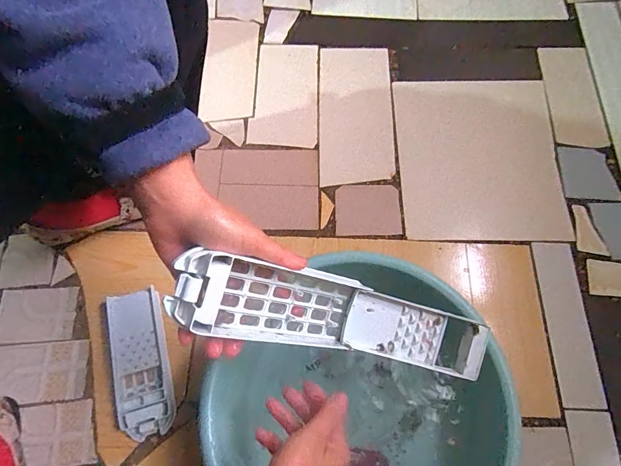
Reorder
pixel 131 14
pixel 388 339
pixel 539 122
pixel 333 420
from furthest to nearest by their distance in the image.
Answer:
pixel 539 122 > pixel 388 339 > pixel 333 420 > pixel 131 14

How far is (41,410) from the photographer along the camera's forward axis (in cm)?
51.1

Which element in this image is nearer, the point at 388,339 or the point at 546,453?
the point at 388,339

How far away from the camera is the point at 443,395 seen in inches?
19.66

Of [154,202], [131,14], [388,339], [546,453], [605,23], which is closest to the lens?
[131,14]

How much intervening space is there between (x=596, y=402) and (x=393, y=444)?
0.280m

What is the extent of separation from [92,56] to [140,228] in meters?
0.413

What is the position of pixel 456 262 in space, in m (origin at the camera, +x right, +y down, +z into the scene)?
(0.223, 0.046, 0.595)

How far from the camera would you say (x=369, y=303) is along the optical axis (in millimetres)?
398

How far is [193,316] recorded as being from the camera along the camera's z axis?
287 mm

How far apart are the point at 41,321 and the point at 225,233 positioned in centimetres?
42.8

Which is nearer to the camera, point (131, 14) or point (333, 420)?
point (131, 14)

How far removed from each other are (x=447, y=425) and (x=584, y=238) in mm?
362

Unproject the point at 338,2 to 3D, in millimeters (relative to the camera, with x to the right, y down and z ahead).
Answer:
(59, -479, 810)

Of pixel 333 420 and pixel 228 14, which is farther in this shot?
pixel 228 14

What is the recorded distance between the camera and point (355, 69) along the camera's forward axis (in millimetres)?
744

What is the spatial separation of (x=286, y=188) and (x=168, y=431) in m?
0.390

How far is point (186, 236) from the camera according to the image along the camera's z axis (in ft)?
0.968

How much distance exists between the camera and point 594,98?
0.703 metres

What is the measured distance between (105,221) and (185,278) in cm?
34.3

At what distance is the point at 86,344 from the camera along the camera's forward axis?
0.546 m

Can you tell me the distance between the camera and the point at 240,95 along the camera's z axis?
729 mm

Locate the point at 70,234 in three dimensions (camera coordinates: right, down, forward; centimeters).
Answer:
(-34.3, 0.3, 56.1)
